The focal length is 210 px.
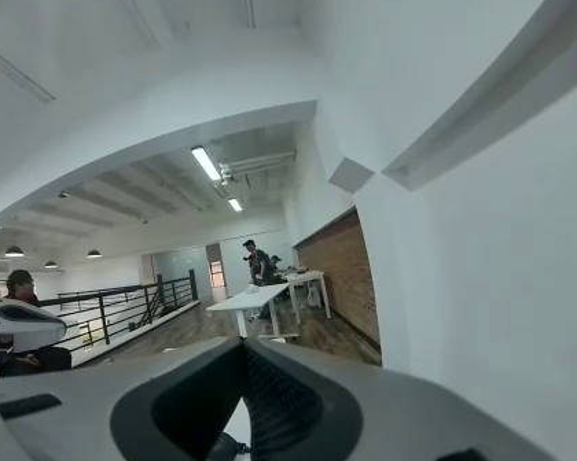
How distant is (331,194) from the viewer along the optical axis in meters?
2.19

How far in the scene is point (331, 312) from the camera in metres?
3.04

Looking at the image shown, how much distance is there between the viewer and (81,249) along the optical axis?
394.4 cm

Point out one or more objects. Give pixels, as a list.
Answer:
- case (224, 447)

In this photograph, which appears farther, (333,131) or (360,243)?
(360,243)

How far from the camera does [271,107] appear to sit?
1.29 metres

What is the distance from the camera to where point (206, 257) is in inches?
188.35

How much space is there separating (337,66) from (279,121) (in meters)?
0.56

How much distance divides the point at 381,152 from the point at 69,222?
652.8cm

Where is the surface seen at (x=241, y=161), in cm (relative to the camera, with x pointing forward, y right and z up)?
(309.2, -71.9, 109.4)

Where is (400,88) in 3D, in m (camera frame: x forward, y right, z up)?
(0.801, 0.525, 0.626)

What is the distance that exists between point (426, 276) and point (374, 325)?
3.076ft

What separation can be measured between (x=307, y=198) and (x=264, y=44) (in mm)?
2118

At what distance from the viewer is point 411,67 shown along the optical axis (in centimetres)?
68.9

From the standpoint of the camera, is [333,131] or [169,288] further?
[169,288]

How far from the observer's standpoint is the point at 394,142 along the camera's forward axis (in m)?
0.97

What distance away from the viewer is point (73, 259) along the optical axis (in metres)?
3.82

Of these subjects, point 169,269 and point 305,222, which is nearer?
point 305,222
